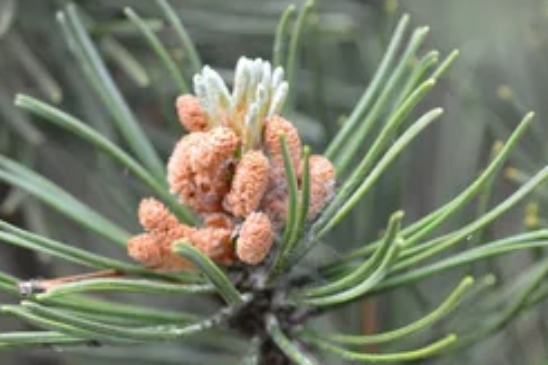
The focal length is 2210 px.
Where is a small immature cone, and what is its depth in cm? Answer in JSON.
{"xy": [202, 169], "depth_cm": 25.1}
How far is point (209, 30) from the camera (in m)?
0.329
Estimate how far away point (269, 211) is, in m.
0.255
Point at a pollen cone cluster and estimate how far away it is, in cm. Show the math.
Position in the image: (229, 189)
Endpoints: (135, 260), (298, 133)
Size in pixels = sqrt((298 - 135)^2 + (260 - 133)^2) = 207 px
Actual size: about 2.4 cm
Distance = focal length * actual size / size in pixels = 2210 * 2.4 / 207 = 25.6 cm
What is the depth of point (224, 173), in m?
0.252
